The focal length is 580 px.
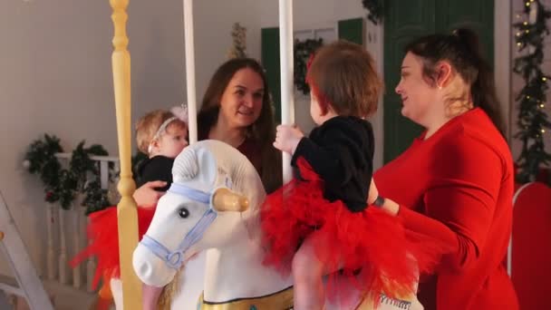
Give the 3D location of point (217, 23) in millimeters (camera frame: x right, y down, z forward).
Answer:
(-472, -1065, 4664)

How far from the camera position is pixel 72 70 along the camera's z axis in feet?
11.8

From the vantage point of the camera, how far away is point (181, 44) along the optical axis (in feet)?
14.4

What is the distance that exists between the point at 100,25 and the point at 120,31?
9.87ft

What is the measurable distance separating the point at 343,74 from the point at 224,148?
227mm

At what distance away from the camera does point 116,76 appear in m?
0.92

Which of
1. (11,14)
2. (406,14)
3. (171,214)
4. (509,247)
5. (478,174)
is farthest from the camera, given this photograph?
(406,14)

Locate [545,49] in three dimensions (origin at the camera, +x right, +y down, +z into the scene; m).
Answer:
(1.72, -0.67, 3.69)

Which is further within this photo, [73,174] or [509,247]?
[73,174]

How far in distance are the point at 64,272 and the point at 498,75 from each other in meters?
3.11

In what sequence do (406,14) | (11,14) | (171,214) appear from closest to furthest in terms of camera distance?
1. (171,214)
2. (11,14)
3. (406,14)

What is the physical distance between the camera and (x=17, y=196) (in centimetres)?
333

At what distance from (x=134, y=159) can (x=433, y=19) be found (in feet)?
7.99

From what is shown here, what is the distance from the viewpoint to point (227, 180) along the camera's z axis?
2.86ft

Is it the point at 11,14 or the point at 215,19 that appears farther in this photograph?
the point at 215,19

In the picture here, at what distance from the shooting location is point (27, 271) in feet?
7.46

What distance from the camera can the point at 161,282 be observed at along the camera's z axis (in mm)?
849

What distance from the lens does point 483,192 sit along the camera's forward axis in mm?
1231

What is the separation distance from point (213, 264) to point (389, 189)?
61 centimetres

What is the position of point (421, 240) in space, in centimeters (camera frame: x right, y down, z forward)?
(26, 15, 103)

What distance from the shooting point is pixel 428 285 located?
1.42 metres

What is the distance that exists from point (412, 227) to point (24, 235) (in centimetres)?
285
